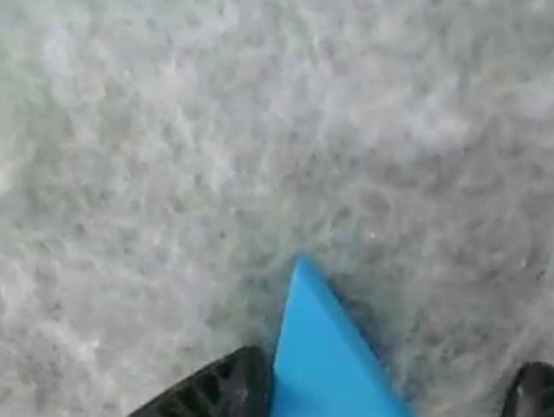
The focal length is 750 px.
Please verify whether the lens is less than 5 centimetres from the small blue triangle at (327, 396). nope
The spot at (213, 248) — depth? Use cm. A rough figure will do. Don't use digits. eleven centimetres
What depth does the camera see the spot at (308, 287) at? Use cm. A rough figure will do. Don't use digits. eleven centimetres
Report the depth value at the spot at (30, 402). Use cm. A rough figure will do. Don't use digits. twelve centimetres
What's the depth to the spot at (87, 30)? Use cm. A rough figure will do. Don't use digits. ten centimetres
The spot at (287, 200) — depth? Use cm. A rough figure will do. Don't use digits. eleven centimetres
Straight-line distance, the small blue triangle at (327, 396) to the spot at (287, 200)? Use cm. A rough figure will do. Don't use digits. three centimetres
